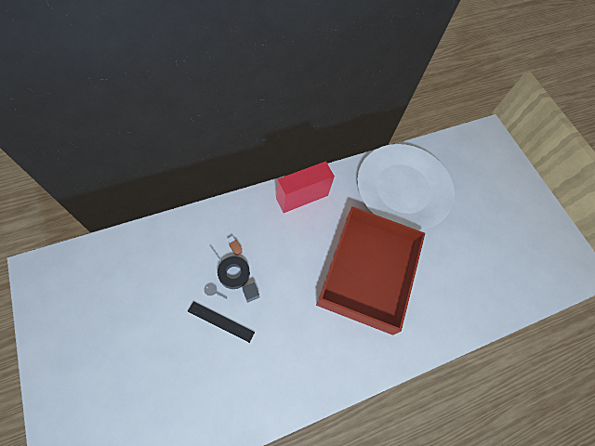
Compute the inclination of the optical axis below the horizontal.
Around 65 degrees.
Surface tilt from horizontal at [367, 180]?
Around 20 degrees.
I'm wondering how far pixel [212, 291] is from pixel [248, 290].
Around 3.1 inches.
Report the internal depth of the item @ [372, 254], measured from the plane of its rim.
Around 1.9 inches.
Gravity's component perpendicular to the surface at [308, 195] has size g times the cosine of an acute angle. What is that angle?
Around 90 degrees.
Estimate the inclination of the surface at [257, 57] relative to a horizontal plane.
Around 90 degrees.
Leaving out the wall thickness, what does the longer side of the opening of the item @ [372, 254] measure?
Around 8.4 inches.
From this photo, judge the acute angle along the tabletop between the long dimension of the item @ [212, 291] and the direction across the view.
Around 9 degrees.
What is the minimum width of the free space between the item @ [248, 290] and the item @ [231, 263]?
Around 0.3 inches.
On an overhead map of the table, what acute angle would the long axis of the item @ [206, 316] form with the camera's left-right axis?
Around 25 degrees.
